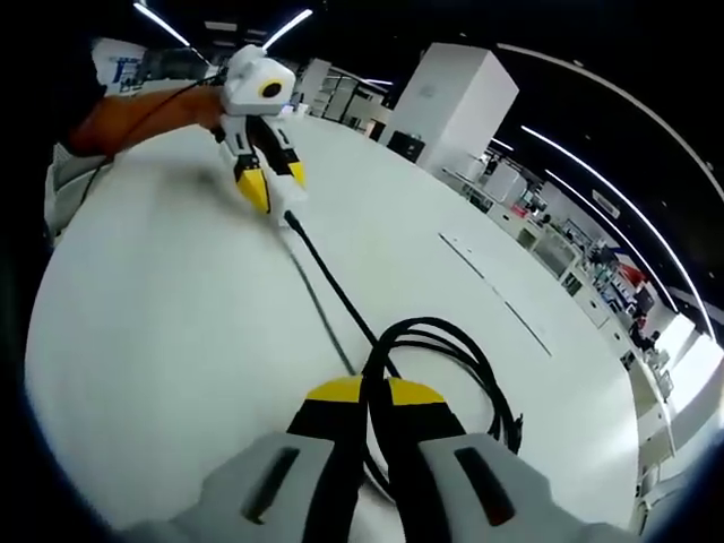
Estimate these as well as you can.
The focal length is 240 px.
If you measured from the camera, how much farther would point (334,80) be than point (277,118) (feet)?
15.6
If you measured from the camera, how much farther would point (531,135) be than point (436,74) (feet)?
4.5
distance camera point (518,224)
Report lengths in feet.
6.1
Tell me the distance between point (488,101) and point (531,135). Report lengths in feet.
7.8
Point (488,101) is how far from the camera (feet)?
7.0
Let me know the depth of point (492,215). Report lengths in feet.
6.6
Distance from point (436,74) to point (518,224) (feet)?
7.0
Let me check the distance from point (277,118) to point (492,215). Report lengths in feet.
7.2
